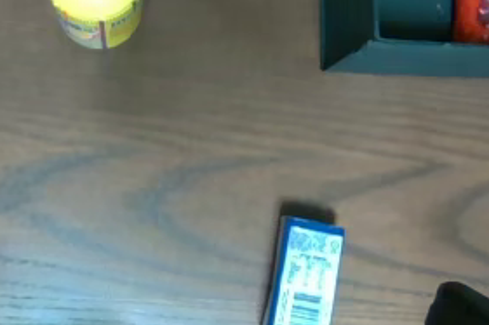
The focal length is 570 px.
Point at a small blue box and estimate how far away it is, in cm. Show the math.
Position in the image: (310, 240)
Endpoints: (274, 277), (334, 288)
Apparent span = √((334 − 274)² + (288 − 277)²) = 61 px
True span ≈ 3.8 cm
Depth = focal length × true span / apparent span = 570 × 3.8 / 61 = 35.5 cm
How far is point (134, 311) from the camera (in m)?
0.365
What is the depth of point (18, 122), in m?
0.378
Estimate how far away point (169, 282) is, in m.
0.369
